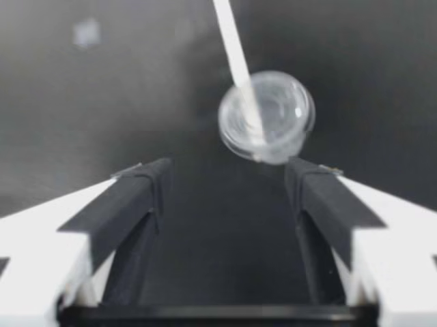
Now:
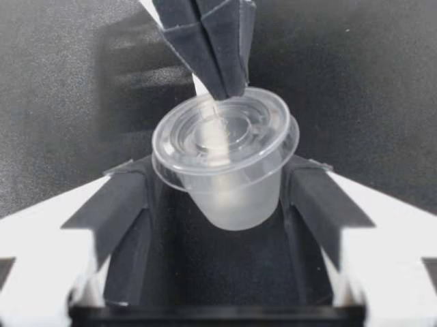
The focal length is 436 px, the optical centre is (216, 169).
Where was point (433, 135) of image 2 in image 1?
[390, 103]
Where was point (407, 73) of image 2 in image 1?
[372, 65]
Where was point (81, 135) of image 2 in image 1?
[154, 131]
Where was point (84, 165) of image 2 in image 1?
[157, 149]
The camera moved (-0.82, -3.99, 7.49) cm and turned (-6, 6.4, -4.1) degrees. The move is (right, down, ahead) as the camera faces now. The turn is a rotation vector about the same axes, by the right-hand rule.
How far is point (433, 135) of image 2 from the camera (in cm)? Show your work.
In image 1: (390, 103)
Lens distortion: small
Without the rotation = (390, 103) rotated by (6, -6.4, 4.1) degrees = (344, 70)
Parallax in x = 344 - 433 = -89 px
Pixels from centre = 344 - 216 = 128 px
Depth = (focal length * move right - pixels from centre * move ahead) / parallax = (436 * (-0.82) - 128 * 7.49) / (-89) = (-357.52 - 958.72) / (-89) = -1316.24 / (-89) = 14.8 cm
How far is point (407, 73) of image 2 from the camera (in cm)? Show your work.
In image 1: (372, 65)
Lens distortion: small
Without the rotation = (372, 65) rotated by (6, -6.4, 4.1) degrees = (331, 30)
Parallax in x = 331 - 407 = -76 px
Pixels from centre = 331 - 216 = 115 px
Depth = (focal length * move right - pixels from centre * move ahead) / parallax = (436 * (-0.82) - 115 * 7.49) / (-76) = (-357.52 - 861.35) / (-76) = -1218.87 / (-76) = 16.0 cm
